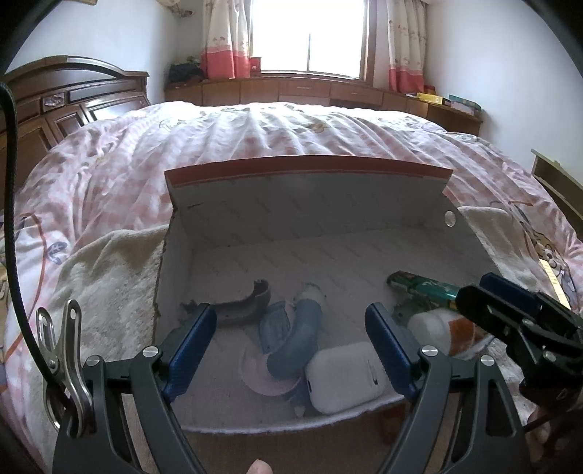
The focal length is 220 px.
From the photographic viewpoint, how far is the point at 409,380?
0.06 metres

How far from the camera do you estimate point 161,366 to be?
0.06 metres

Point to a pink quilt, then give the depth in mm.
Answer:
(255, 131), 382 mm

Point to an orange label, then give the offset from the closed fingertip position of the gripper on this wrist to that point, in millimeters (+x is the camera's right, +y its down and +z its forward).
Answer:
(461, 333), offset (118, 27, -17)

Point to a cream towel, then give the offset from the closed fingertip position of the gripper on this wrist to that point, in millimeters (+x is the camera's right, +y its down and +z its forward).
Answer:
[109,277], offset (-188, -1, 43)

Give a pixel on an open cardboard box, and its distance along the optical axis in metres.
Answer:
(306,171), 0.171 metres

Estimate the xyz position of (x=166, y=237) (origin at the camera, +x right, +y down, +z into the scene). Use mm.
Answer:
(-93, -6, 148)

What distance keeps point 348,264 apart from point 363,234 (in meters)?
0.05

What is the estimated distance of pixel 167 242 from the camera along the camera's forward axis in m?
0.15

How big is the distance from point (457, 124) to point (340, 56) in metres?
1.61

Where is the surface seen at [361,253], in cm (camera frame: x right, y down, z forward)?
(7.0, 0.8, 21.8)

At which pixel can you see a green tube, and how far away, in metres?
[423, 288], 0.154 metres

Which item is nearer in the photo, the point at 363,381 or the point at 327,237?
the point at 363,381

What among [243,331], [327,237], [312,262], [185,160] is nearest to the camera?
[243,331]

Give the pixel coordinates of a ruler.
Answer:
[556, 287]

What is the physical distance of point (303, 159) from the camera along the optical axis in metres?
0.16

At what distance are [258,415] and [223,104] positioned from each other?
2386 mm

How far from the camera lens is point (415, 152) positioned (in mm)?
403

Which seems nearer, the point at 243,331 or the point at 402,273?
the point at 243,331

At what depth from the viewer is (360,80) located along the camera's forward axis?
7.032 ft

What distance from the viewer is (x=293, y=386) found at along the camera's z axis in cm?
11.8

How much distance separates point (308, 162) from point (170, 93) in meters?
2.41

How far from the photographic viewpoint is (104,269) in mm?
181
